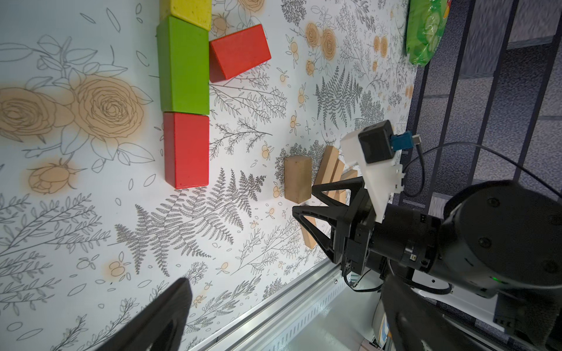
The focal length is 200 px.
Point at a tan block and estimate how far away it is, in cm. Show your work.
Position in the image: (297, 163)
Opposite edges: (297, 155), (297, 203)
Size in the image = 203 - 155 = 48 px
True size: about 6.3 cm
Distance = focal length * true size / size in the image = 200 * 6.3 / 48 = 26.2 cm
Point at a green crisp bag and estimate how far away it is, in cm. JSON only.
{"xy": [428, 15], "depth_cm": 45.0}
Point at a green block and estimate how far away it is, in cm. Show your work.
Position in the image: (182, 38)
Opposite edges: (158, 65), (208, 65)
Size in the image = 208 - 158 = 50 px
True size: about 3.8 cm
Distance = focal length * true size / size in the image = 200 * 3.8 / 50 = 15.2 cm
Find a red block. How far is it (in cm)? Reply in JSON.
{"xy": [238, 51], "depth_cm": 17.6}
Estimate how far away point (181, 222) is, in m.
0.20
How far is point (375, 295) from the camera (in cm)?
74.9
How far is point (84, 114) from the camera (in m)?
0.14
